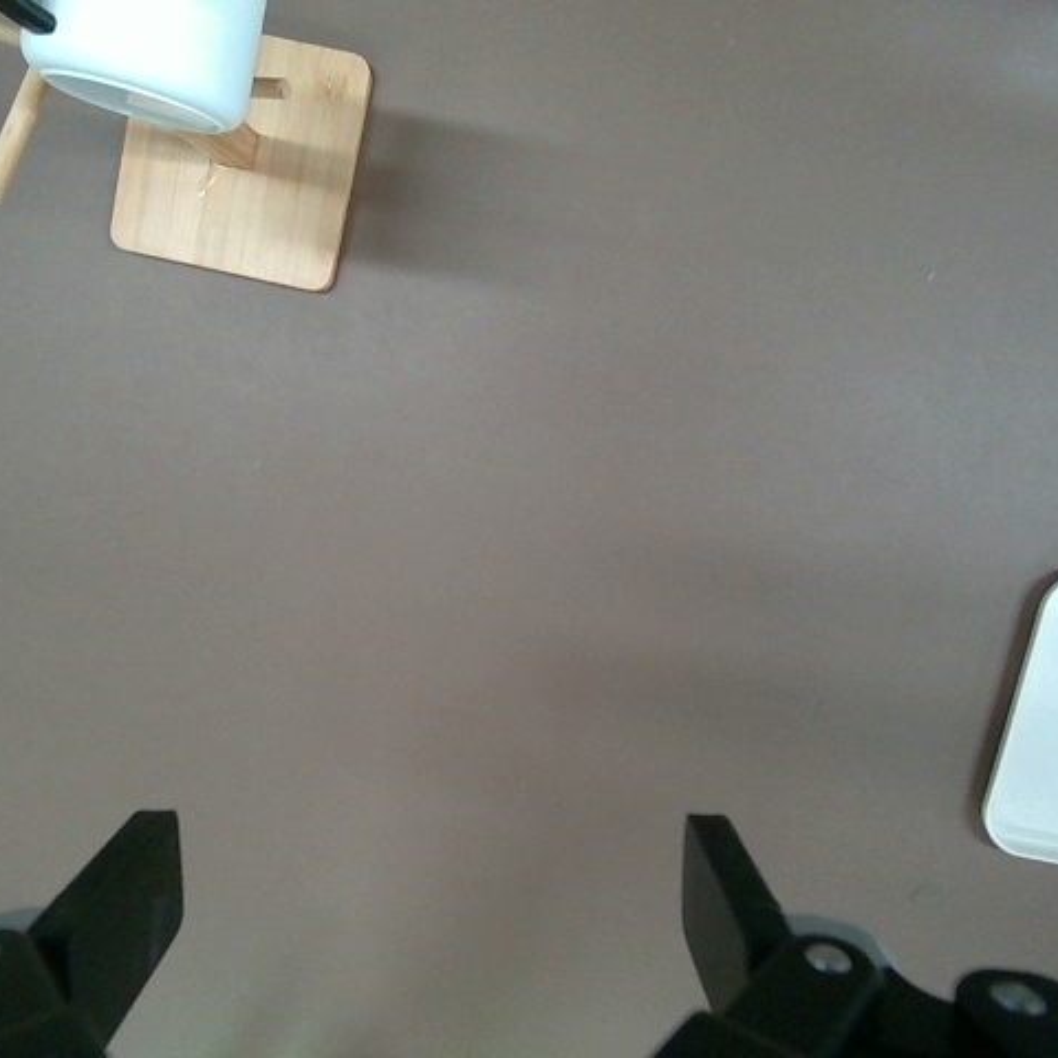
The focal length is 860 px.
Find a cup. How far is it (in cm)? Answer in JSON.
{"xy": [148, 51], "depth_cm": 32.0}
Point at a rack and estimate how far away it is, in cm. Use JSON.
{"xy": [245, 166], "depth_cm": 58.7}
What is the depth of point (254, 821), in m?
0.664
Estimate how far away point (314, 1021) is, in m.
0.686
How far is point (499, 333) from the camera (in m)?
0.606
